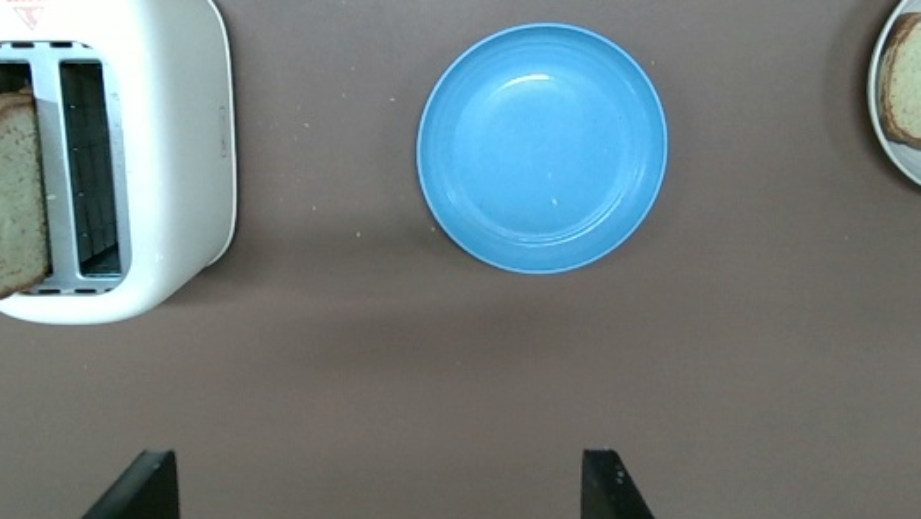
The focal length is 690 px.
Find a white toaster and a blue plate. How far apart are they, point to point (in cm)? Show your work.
White toaster: pixel (115, 43), depth: about 38.6 cm
Blue plate: pixel (544, 126), depth: about 55.0 cm
Gap across the image: about 27.3 cm
Depth gap = 55.0 - 38.6 = 16.4 cm
Straight-line distance = sqrt(gap across the image^2 + depth gap^2) = sqrt(27.3^2 + 16.4^2) = 31.8 cm
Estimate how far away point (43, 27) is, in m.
0.380
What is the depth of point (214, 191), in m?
0.489
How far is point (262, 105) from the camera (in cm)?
55.0
